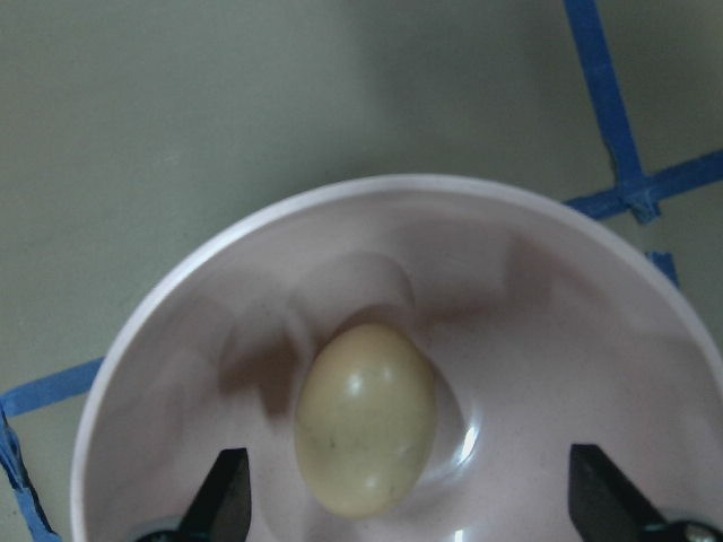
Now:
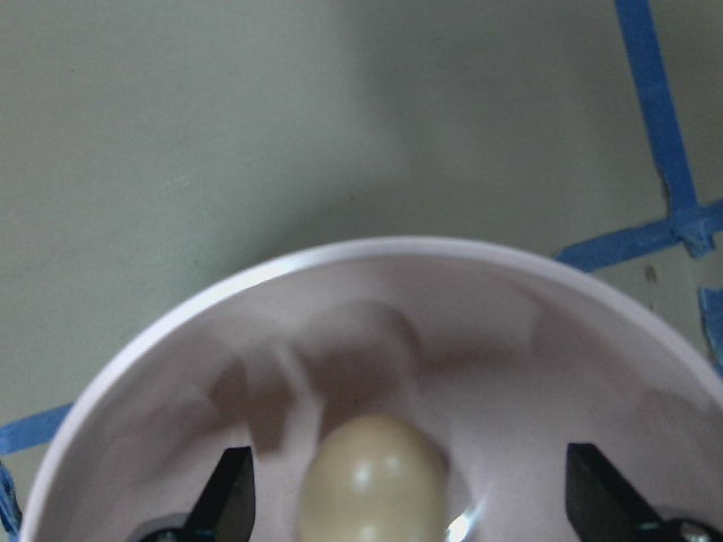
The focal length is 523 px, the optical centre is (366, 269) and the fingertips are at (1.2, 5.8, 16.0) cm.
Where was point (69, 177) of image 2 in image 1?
[68, 159]
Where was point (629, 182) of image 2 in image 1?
[579, 154]
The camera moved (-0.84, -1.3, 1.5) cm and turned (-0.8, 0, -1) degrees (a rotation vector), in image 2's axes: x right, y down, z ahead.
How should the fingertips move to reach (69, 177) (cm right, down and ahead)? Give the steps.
In image 1: (68, 159)
Lens distortion: small
Without the rotation = (68, 159) rotated by (0.8, 0, 1) degrees = (69, 146)
Shift in y = 146 − 177 = -31 px
Pixels from centre = 146 − 269 = -123 px
Depth = (focal length × move down − pixels from centre × move ahead) ÷ shift = (523 × (-1.3) − (-123) × 1.5) ÷ (-31) = (-679.9 − (-184.5)) ÷ (-31) = -495.4 ÷ (-31) = 16.0 cm
Right of the camera = (x − centre x) × depth ÷ focal length = (69 − 366) × 16.0 ÷ 523 = -9.1 cm
Down from the camera = (y − centre y) × depth ÷ focal length = (177 − 269) × 16.0 ÷ 523 = -2.8 cm
Offset = (right, down, depth) − fingertips = (-9.1, -2.8, 16.0) − (1.2, 5.8, 16.0) = (-10.3, -8.6, 0.0) cm
Would the fingertips close on that exact spot? no
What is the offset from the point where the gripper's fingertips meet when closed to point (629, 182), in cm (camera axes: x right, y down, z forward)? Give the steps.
In image 1: (579, 154)
Lens distortion: small
Without the rotation = (579, 154) rotated by (0.8, 0, 1) degrees = (582, 150)
Shift in x = 582 − 629 = -47 px
Pixels from centre = 582 − 366 = 216 px
Depth = (focal length × move right − pixels from centre × move ahead) ÷ shift = (523 × (-0.84) − 216 × 1.5) ÷ (-47) = (-439.32 − 324) ÷ (-47) = -763.32 ÷ (-47) = 16.2 cm
Right of the camera = (x − centre x) × depth ÷ focal length = (629 − 366) × 16.2 ÷ 523 = 8.1 cm
Down from the camera = (y − centre y) × depth ÷ focal length = (182 − 269) × 16.2 ÷ 523 = -2.7 cm
Offset = (right, down, depth) − fingertips = (8.1, -2.7, 16.2) − (1.2, 5.8, 16.0) = (6.9, -8.5, 0.2) cm
Would the fingertips close on that exact spot? no
